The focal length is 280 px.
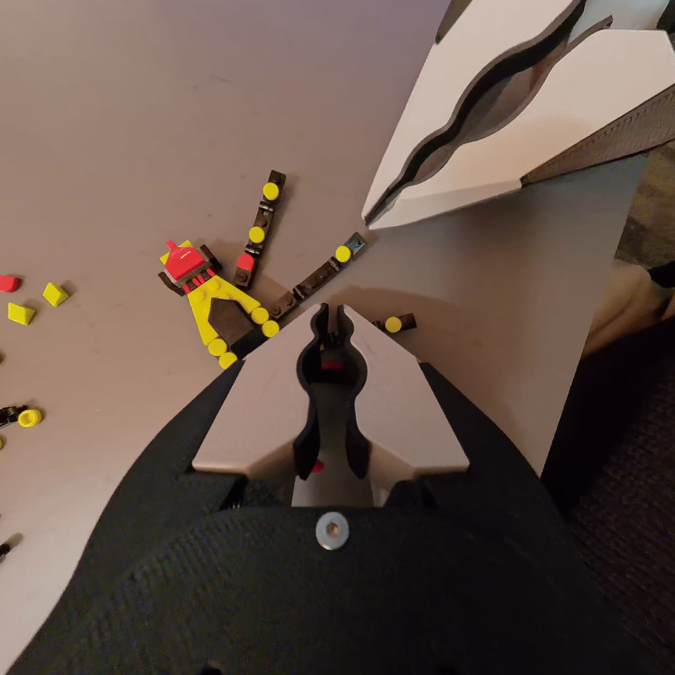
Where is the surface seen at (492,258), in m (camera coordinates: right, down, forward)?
(0.095, -0.048, 0.174)

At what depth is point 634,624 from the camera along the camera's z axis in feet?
0.383

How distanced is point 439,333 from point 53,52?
267mm

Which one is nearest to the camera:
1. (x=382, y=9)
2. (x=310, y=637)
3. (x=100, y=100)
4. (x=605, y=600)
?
(x=310, y=637)

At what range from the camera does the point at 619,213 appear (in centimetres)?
18.8

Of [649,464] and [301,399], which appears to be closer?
[301,399]

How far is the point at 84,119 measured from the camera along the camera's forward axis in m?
0.155

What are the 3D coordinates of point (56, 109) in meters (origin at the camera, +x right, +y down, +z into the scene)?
(-0.152, -0.124, 0.154)

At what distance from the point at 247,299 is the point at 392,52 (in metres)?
0.190

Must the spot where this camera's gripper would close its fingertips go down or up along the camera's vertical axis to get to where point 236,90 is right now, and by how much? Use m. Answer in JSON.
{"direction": "up", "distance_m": 0.131}

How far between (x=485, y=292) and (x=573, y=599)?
0.152m

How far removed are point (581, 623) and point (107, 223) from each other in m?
0.217

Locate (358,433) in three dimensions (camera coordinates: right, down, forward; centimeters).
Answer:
(0.5, 2.5, 7.3)

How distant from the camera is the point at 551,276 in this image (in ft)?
0.580

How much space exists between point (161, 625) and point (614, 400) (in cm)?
22.5

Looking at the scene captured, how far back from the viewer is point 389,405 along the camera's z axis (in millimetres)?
80

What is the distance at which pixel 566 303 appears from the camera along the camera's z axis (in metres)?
0.176

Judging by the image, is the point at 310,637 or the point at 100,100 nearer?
the point at 310,637

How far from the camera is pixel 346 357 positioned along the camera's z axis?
0.156 metres

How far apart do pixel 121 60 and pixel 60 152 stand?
6.4 cm

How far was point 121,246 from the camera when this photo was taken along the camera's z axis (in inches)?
5.89

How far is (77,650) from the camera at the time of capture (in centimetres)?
3.8

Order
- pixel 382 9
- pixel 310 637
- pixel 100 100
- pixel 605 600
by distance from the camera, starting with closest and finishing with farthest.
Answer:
pixel 310 637 → pixel 605 600 → pixel 100 100 → pixel 382 9

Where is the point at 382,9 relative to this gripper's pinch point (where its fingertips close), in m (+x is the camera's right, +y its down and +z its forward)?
(0.029, -0.201, 0.033)

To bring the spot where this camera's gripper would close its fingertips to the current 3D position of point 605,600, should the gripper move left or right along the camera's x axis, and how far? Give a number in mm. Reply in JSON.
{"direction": "right", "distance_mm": 117}

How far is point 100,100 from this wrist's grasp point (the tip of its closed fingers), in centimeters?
17.6
